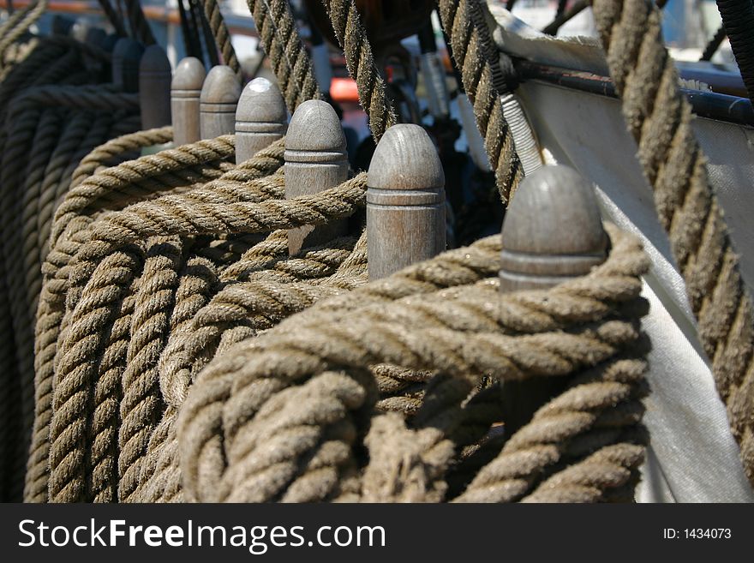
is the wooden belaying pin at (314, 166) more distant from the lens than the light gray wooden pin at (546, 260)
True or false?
True.
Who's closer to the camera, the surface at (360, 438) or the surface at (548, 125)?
The surface at (360, 438).
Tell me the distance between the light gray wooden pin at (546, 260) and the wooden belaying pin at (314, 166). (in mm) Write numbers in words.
Three hundred seventy-two millimetres.
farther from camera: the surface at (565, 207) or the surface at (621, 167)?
The surface at (621, 167).
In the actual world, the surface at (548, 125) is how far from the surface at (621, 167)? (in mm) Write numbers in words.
One hundred seventy-one millimetres.
